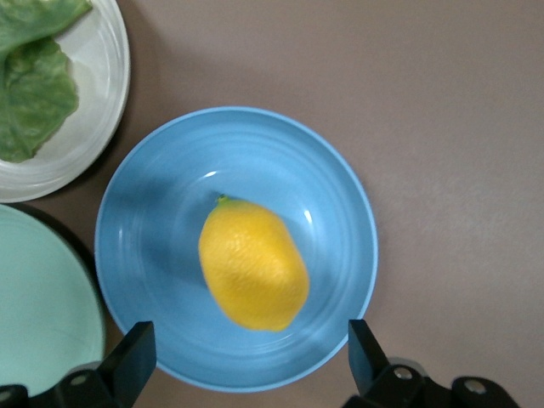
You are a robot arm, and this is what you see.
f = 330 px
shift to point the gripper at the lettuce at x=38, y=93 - left 16.3 cm; up 13.3 cm
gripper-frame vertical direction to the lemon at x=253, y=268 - up
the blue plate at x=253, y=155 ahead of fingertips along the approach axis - 7.7 cm
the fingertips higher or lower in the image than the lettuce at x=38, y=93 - lower
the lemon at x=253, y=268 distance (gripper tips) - 3.1 cm
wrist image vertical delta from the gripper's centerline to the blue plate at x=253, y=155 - up 8.7 cm
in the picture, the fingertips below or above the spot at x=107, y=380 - above
